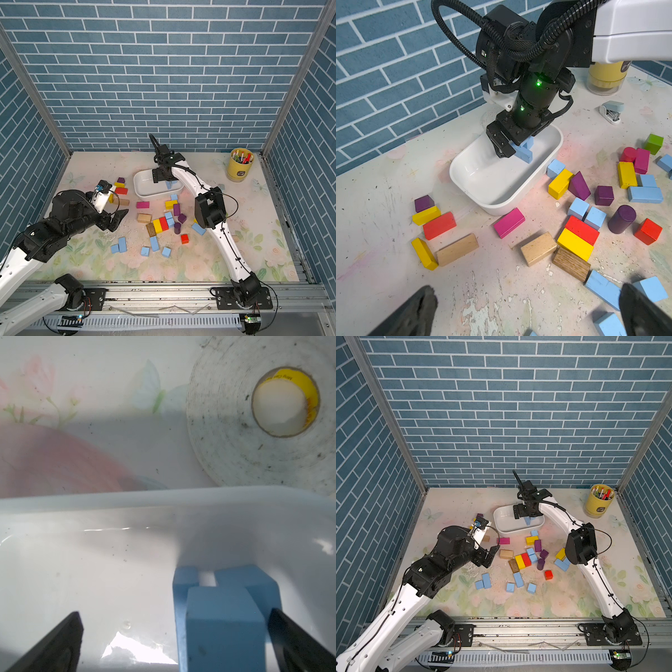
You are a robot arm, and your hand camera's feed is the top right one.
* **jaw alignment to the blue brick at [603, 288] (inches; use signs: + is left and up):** -4.9, -7.7
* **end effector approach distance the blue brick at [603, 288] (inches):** 5.3
